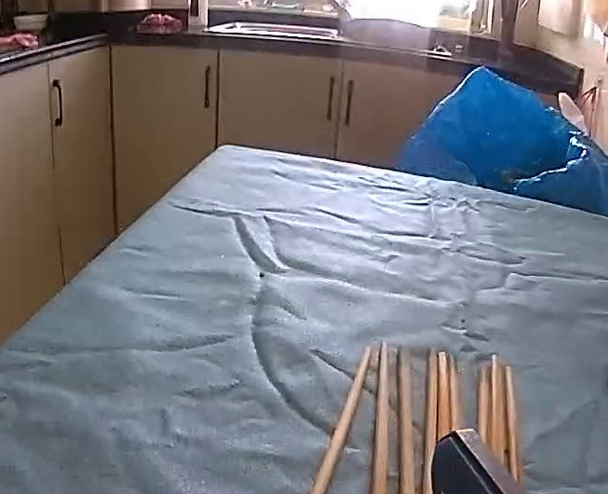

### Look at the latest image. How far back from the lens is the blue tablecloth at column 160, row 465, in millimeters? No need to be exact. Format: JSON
{"estimate_mm": 273}

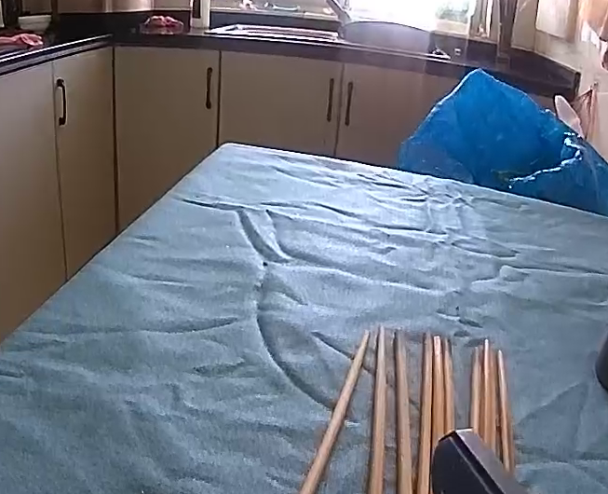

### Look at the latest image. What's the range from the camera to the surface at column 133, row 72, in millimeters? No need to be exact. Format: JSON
{"estimate_mm": 1705}

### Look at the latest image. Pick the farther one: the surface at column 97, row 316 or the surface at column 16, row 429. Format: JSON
{"estimate": "surface at column 97, row 316"}

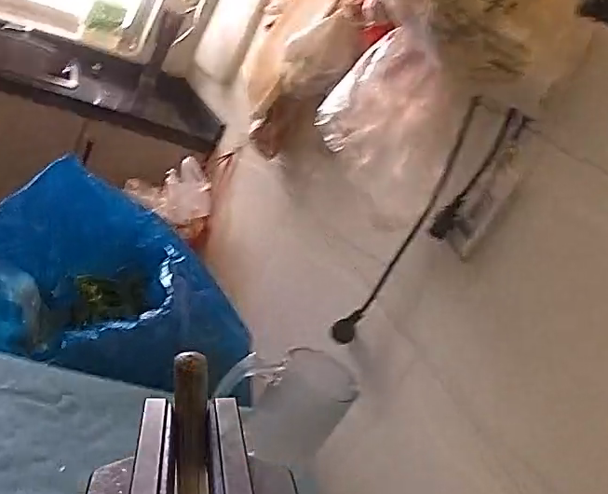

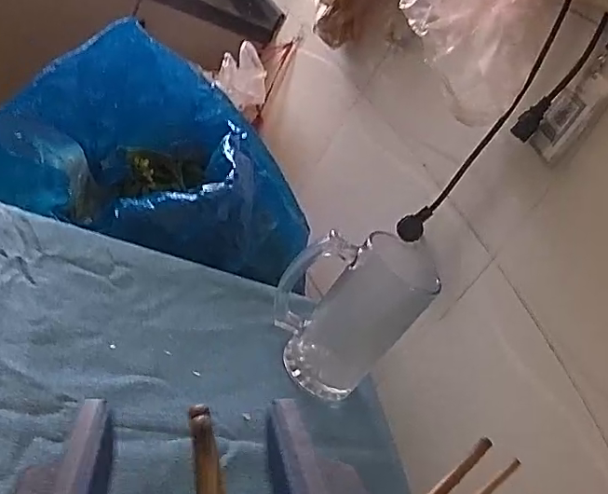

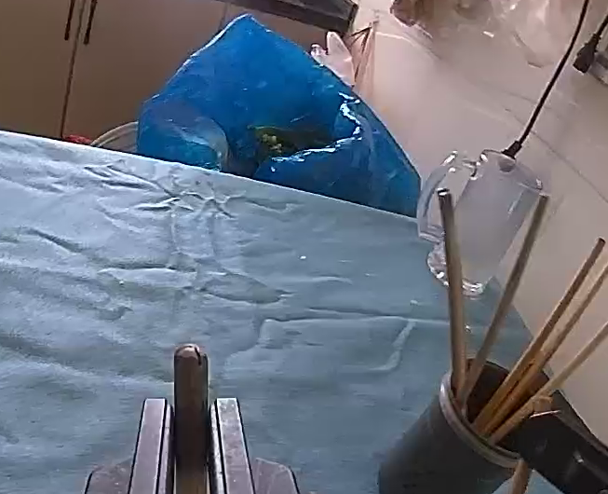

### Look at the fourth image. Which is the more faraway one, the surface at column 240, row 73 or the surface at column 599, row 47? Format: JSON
{"estimate": "surface at column 240, row 73"}

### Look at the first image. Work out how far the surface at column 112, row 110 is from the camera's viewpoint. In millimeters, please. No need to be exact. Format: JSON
{"estimate_mm": 1743}

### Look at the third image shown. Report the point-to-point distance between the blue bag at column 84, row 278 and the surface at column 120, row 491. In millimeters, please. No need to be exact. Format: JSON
{"estimate_mm": 807}

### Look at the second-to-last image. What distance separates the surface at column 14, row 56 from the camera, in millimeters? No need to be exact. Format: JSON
{"estimate_mm": 1215}

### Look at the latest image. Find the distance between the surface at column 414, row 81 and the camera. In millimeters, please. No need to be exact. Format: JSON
{"estimate_mm": 1173}

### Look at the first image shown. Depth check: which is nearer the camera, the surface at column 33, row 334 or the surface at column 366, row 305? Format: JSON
{"estimate": "surface at column 33, row 334"}

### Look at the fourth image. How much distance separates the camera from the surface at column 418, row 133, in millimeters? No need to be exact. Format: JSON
{"estimate_mm": 823}

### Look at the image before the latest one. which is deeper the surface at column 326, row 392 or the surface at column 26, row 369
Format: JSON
{"estimate": "surface at column 326, row 392"}

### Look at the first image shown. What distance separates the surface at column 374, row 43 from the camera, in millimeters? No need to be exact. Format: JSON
{"estimate_mm": 1651}

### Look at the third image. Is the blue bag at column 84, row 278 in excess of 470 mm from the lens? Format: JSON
{"estimate": true}

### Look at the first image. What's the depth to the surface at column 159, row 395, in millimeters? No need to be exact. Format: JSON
{"estimate_mm": 322}

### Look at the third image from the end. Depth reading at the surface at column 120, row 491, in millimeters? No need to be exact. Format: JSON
{"estimate_mm": 83}

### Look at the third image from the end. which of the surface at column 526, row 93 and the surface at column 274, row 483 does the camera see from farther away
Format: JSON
{"estimate": "surface at column 526, row 93"}

